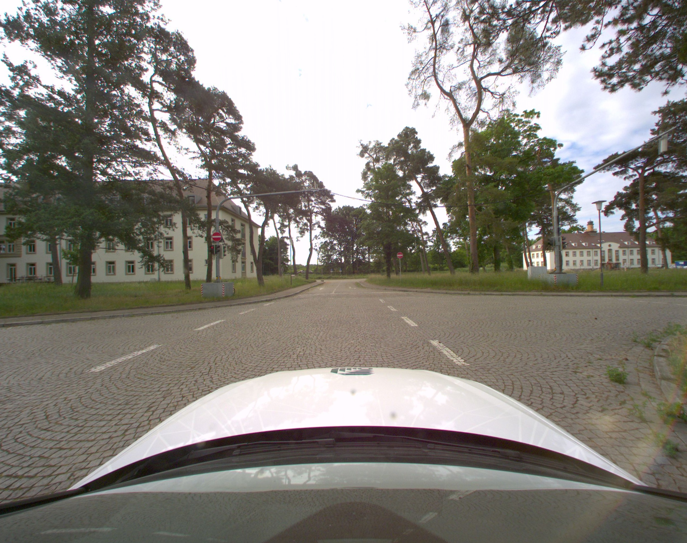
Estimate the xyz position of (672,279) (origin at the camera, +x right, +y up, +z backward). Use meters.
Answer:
(18.82, -0.55, -14.93)

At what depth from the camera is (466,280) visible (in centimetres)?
1987

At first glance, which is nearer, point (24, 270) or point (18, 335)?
point (18, 335)

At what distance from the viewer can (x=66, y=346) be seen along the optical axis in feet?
19.2

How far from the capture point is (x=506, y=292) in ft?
55.6

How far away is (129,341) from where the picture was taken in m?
6.18

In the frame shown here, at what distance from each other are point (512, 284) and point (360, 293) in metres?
10.5

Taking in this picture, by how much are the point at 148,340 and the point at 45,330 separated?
4811mm

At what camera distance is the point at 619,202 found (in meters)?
26.2

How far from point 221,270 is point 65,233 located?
29856mm

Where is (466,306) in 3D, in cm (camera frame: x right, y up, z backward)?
(487, -149, -1055)

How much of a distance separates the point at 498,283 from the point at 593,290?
4924 mm

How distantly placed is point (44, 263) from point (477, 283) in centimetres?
5940

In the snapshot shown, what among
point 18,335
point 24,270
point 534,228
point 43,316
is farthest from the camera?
point 534,228

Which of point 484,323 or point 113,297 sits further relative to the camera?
point 113,297

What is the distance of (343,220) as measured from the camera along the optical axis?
143ft

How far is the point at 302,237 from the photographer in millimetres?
50713

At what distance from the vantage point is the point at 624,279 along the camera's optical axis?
52.1 feet

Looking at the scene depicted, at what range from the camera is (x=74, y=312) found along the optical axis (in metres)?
11.2

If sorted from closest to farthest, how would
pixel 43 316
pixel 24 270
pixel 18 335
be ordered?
pixel 18 335
pixel 43 316
pixel 24 270

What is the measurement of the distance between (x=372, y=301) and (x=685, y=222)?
101 ft

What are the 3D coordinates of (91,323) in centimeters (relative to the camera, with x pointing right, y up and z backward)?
(-899, -185, -899)

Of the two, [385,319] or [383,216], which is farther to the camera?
[383,216]
